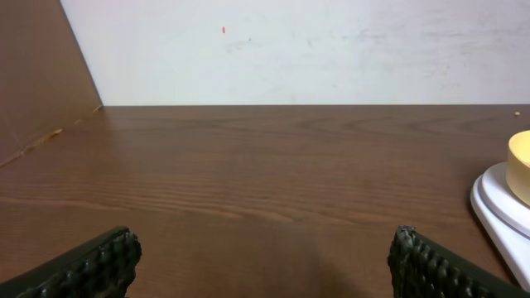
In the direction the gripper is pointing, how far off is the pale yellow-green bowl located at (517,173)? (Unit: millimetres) About 150 mm.
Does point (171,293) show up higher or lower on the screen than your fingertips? Point (171,293) is lower in the image.
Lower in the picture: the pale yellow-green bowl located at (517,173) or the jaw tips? In the picture, the jaw tips appear lower than the pale yellow-green bowl located at (517,173).
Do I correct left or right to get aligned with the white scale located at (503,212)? Going by the photo, right.
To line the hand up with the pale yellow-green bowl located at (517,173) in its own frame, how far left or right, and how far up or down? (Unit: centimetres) It's 24.2 cm right and 6.1 cm down.
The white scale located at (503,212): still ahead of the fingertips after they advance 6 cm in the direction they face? Yes.
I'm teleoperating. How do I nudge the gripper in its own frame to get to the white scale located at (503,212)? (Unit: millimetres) Shift 232 mm right, 97 mm down and 136 mm forward.
